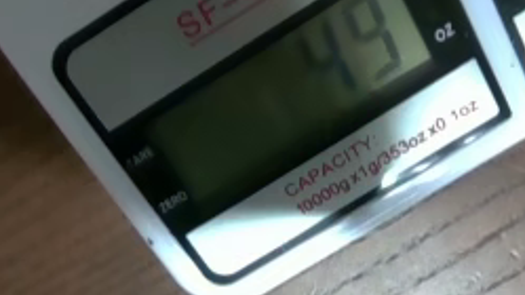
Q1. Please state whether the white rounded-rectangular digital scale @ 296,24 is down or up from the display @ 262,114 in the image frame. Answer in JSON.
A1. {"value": "up"}

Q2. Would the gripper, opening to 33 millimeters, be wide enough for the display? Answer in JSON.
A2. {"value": true}

